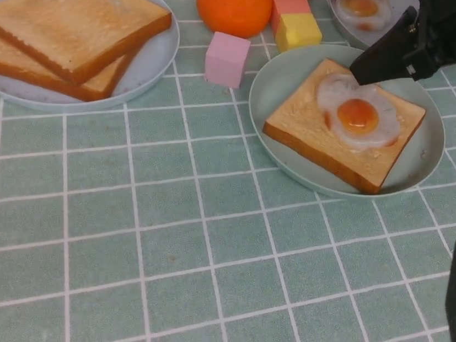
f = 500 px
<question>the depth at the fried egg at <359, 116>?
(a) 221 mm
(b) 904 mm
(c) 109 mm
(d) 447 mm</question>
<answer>d</answer>
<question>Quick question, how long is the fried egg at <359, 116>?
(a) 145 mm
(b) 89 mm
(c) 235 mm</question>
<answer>b</answer>
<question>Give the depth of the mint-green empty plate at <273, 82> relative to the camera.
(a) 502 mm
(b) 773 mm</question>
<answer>a</answer>
